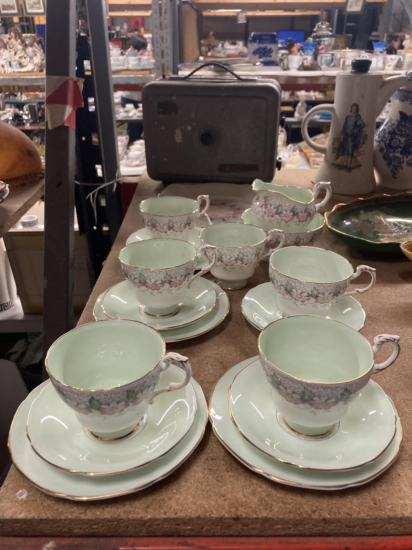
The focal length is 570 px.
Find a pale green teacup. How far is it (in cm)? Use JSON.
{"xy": [111, 374], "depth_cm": 49.6}
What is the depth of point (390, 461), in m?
0.429
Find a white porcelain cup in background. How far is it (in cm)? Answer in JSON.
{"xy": [237, 251], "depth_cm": 61.8}
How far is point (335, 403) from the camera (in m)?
0.422
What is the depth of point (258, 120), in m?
0.862
